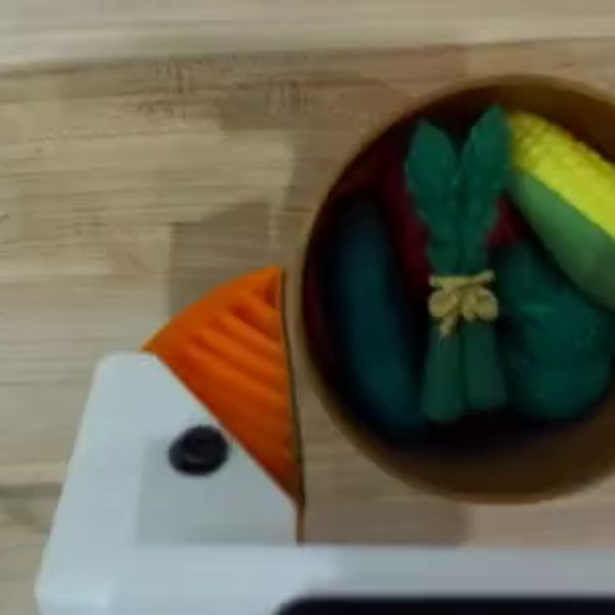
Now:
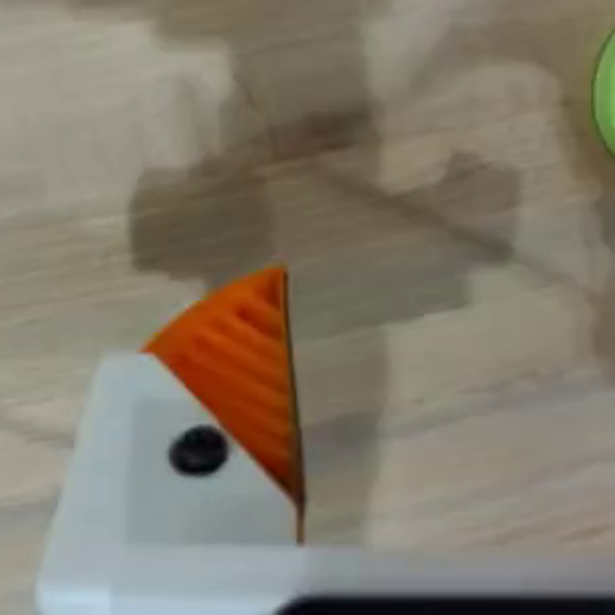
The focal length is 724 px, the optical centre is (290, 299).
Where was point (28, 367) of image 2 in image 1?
out of view
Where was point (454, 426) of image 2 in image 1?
out of view
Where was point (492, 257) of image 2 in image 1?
out of view
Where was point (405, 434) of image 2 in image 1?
out of view
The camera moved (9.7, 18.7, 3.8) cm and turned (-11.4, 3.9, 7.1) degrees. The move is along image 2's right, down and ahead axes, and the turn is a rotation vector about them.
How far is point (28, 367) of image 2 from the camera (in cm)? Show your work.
Match in image 1: out of view, so can't triangulate
Depth by eye: about 35.1 cm
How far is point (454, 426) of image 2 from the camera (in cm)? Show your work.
Match in image 1: out of view, so can't triangulate
Depth by eye: about 38.2 cm
